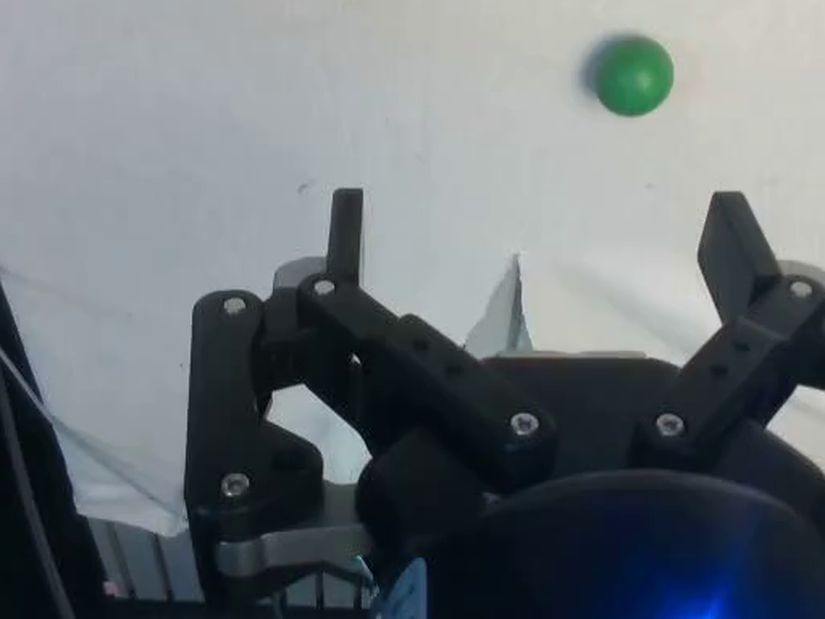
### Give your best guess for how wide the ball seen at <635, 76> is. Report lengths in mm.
42 millimetres.

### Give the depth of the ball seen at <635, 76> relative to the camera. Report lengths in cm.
54.3 centimetres.

